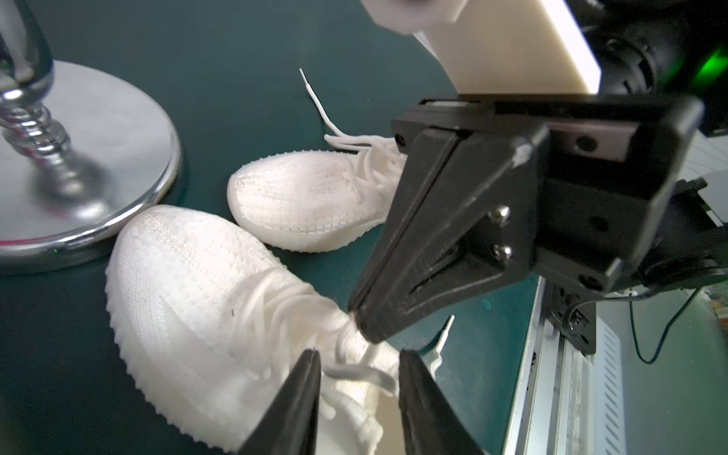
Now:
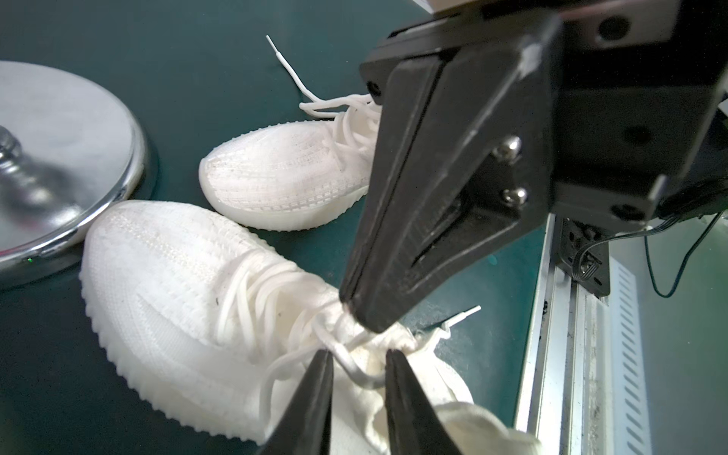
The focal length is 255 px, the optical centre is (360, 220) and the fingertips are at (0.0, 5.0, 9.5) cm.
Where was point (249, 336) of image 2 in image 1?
[262, 350]
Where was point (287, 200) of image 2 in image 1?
[306, 223]
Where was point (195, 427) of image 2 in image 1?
[194, 437]
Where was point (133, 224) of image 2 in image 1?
[165, 228]
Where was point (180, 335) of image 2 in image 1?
[194, 341]
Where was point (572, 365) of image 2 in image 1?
[557, 421]
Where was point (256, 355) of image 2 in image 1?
[266, 371]
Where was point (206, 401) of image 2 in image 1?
[211, 410]
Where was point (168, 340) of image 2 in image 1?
[182, 345]
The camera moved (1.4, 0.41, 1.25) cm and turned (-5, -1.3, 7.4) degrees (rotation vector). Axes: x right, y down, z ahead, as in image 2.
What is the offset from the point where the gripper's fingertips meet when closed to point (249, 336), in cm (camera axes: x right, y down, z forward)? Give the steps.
In image 1: (262, 350)
Lens distortion: small
Without the rotation = (262, 350) rotated by (5, 1.3, -7.4) degrees = (288, 333)
Shift in x = 288 - 249 = 39 px
Pixels from centre = 288 - 360 = -72 px
Depth = (focal length × move right - pixels from centre × move ahead) / shift = (255 × 1.4 - (-72) × 1.25) / 39 = (357 - (-90)) / 39 = 447 / 39 = 11.5 cm
Right of the camera ≈ -5.0 cm
Down from the camera ≈ 4.9 cm
From the fingertips = (right, down, depth) - fingertips = (-5.0, 4.9, 11.5) - (0.0, 5.0, 9.5) = (-5.0, -0.1, 2.0) cm
If I closed now, would that point be between the fingertips? no
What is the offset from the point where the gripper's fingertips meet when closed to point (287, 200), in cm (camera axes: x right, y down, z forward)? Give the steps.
In image 1: (306, 223)
Lens distortion: small
Without the rotation = (306, 223) rotated by (5, 1.3, -7.4) degrees = (311, 207)
Shift in x = 311 - 287 = 24 px
Pixels from centre = 311 - 360 = -49 px
Depth = (focal length × move right - pixels from centre × move ahead) / shift = (255 × 1.4 - (-49) × 1.25) / 24 = (357 - (-61.25)) / 24 = 418.25 / 24 = 17.4 cm
Right of the camera = (x - centre x) × depth / focal length = (287 - 360) × 17.4 / 255 = -5.0 cm
Down from the camera = (y - centre y) × depth / focal length = (200 - 220) × 17.4 / 255 = -1.4 cm
From the fingertips = (right, down, depth) - fingertips = (-5.0, -1.4, 17.4) - (0.0, 5.0, 9.5) = (-5.0, -6.4, 7.9) cm
If I closed now, would that point be between the fingertips? no
